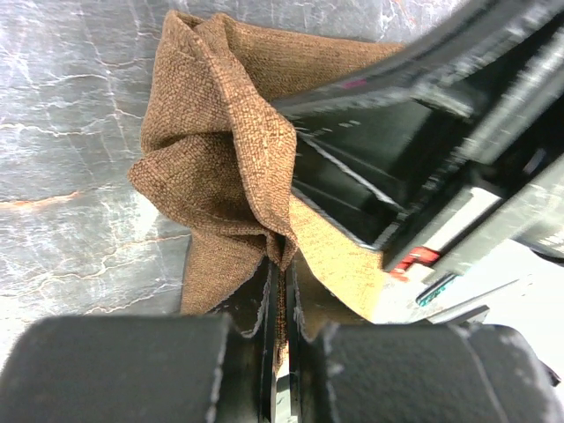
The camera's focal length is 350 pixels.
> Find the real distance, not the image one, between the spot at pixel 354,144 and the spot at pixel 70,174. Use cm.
Best guess: 10.9cm.
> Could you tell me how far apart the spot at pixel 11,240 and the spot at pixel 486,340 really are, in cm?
That's roughly 16.1cm.
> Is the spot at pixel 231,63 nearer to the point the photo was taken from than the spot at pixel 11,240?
yes
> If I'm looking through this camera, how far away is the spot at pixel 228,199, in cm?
It's about 13.6cm away.
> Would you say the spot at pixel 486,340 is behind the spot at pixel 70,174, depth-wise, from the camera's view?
no
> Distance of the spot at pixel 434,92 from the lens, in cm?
Close to 9.6cm.
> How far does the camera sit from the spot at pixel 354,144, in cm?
12.5cm.
